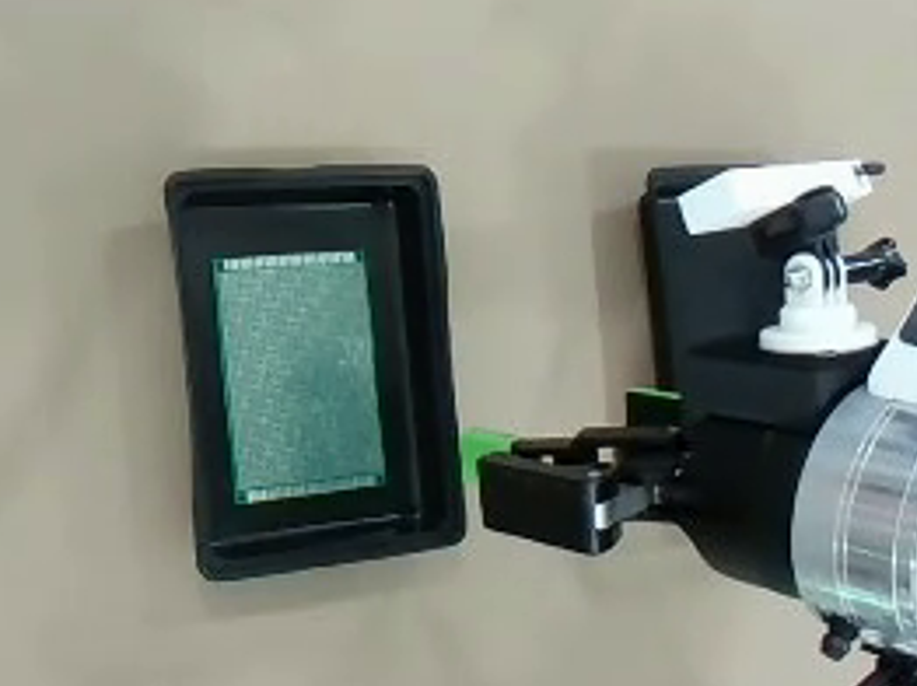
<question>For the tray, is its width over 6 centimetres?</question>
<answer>Yes</answer>
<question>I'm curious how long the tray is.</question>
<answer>That's around 19.1 centimetres.</answer>
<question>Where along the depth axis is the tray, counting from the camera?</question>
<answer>Looks like 63.1 centimetres.</answer>
